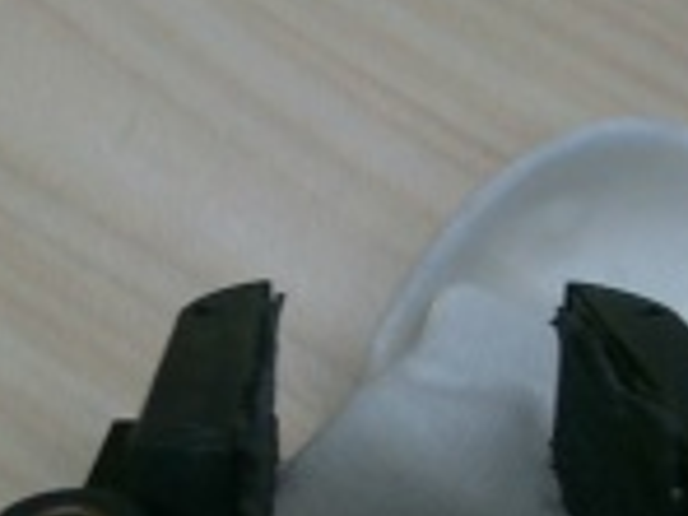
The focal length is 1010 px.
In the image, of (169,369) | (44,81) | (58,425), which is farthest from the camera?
(44,81)

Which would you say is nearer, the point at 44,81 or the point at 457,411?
the point at 457,411

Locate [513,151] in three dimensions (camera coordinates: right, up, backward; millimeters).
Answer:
(26, 16, -157)

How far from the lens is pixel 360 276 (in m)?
0.145

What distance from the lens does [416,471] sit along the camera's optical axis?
105mm

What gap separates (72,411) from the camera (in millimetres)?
134

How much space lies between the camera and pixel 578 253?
122 millimetres

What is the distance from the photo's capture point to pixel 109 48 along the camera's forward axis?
159 mm

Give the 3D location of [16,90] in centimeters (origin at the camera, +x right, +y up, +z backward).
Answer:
(-5.0, 2.5, -15.4)

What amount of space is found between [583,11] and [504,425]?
9.7 cm

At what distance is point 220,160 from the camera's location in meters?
0.152

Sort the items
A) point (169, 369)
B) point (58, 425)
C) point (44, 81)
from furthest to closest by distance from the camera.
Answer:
point (44, 81) > point (58, 425) > point (169, 369)

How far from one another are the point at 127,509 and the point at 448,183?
93 millimetres

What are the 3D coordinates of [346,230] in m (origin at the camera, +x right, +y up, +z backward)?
(0.000, 0.004, -0.148)

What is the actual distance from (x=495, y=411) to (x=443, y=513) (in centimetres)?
1.5

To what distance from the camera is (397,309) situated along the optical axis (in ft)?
0.365

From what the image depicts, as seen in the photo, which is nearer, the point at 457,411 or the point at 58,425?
the point at 457,411

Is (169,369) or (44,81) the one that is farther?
(44,81)

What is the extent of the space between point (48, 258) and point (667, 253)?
84mm

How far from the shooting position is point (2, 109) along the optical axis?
0.153 meters

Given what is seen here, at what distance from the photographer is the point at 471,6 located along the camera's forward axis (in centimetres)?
16.8

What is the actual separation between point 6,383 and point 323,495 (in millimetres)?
55
